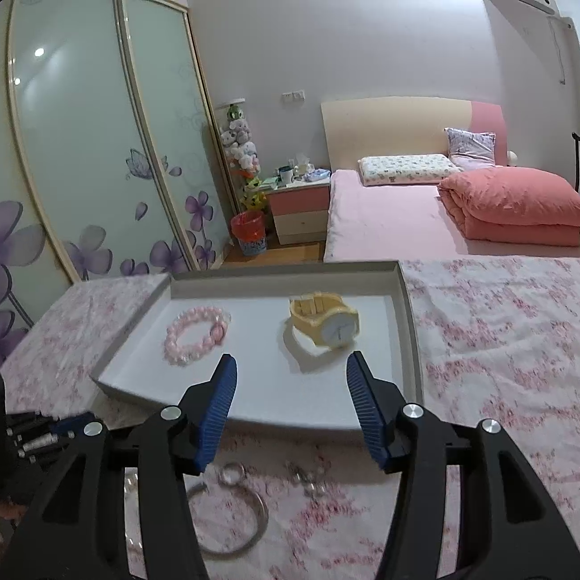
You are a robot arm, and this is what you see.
Input: Can you estimate how far the folded pink quilt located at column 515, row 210 is from the pink nightstand located at column 299, row 208?
Options: 0.89 m | 0.56 m | 2.28 m | 1.43 m
Output: 1.43 m
Input: What is the true length of the red bin, not its size in pixels?
Options: 1.09 m | 0.21 m | 0.63 m | 0.36 m
Output: 0.36 m
Input: Out of the red bin and the bed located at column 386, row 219, which one is the farther away?
Options: the bed | the red bin
Output: the red bin
